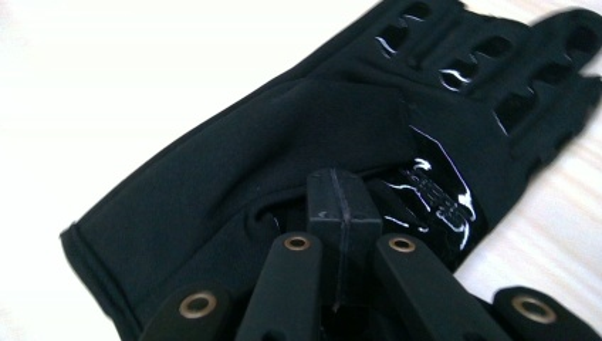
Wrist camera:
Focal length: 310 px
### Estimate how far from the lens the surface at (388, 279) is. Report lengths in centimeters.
6.2 centimeters

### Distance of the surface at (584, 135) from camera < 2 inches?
No

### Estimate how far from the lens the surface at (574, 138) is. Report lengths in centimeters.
10.5 centimeters

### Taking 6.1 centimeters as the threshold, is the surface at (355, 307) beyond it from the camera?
Yes

